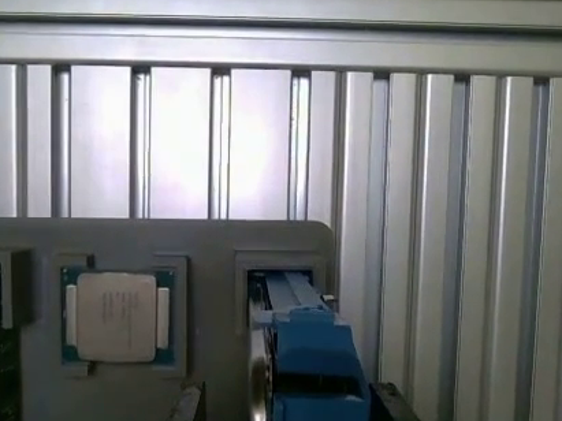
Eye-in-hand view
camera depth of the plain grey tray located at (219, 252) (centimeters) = 26
